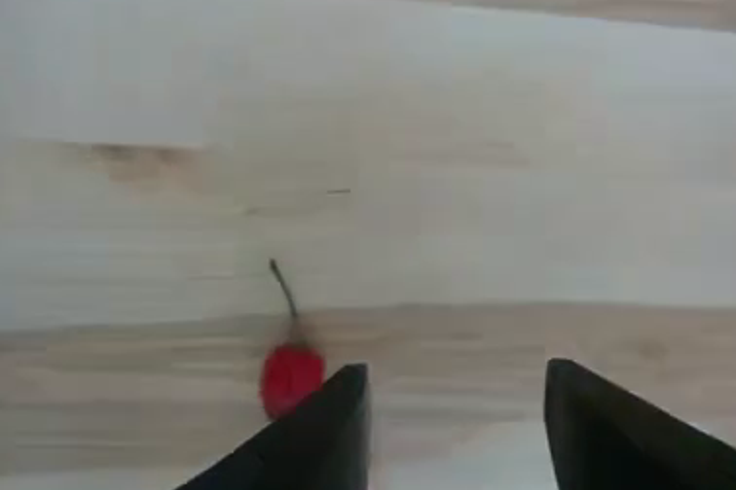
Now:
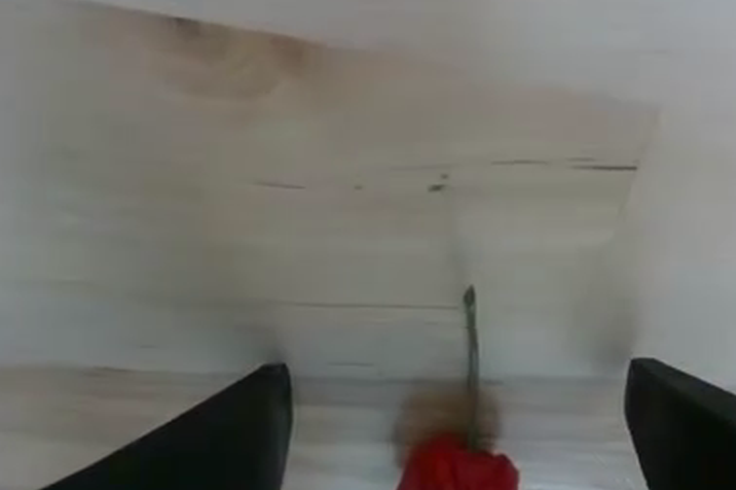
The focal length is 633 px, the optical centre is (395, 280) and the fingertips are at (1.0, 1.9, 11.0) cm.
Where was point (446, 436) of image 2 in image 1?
[282, 344]
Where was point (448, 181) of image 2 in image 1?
[257, 208]
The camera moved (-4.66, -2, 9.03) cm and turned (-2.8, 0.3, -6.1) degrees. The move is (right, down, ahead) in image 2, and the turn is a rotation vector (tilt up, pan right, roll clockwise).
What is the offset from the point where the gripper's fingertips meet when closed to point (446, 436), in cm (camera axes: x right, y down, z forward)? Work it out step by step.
In image 1: (282, 344)
Lens distortion: small
With the camera's turn undone = (282, 344) rotated by (2.8, -0.3, 6.1) degrees = (274, 300)
Parallax in x = 274 - 446 = -172 px
Pixels from centre = 274 - 395 = -121 px
Depth = (focal length * move right - pixels from centre * move ahead) / parallax = (633 * (-4.66) - (-121) * 9.03) / (-172) = (-2949.78 - (-1092.63)) / (-172) = -1857.15 / (-172) = 10.8 cm
Right of the camera = (x - centre x) * depth / focal length = (446 - 395) * 10.8 / 633 = 0.9 cm
Down from the camera = (y - centre y) * depth / focal length = (436 - 280) * 10.8 / 633 = 2.7 cm
Offset = (right, down, depth) - fingertips = (0.9, 2.7, 10.8) - (1.0, 1.9, 11.0) = (-0.1, 0.8, -0.2) cm
Would closing now pinch that exact spot? yes
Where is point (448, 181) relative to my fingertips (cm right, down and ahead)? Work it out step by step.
In image 1: (257, 208)
Lens distortion: small
With the camera's turn undone = (257, 208) rotated by (2.8, -0.3, 6.1) degrees = (263, 162)
Parallax in x = 263 - 448 = -185 px
Pixels from centre = 263 - 395 = -132 px
Depth = (focal length * move right - pixels from centre * move ahead) / parallax = (633 * (-4.66) - (-132) * 9.03) / (-185) = (-2949.78 - (-1191.96)) / (-185) = -1757.82 / (-185) = 9.5 cm
Right of the camera = (x - centre x) * depth / focal length = (448 - 395) * 9.5 / 633 = 0.8 cm
Down from the camera = (y - centre y) * depth / focal length = (181 - 280) * 9.5 / 633 = -1.5 cm
Offset = (right, down, depth) - fingertips = (0.8, -1.5, 9.5) - (1.0, 1.9, 11.0) = (-0.2, -3.4, -1.5) cm
Would closing now pinch that exact spot? no
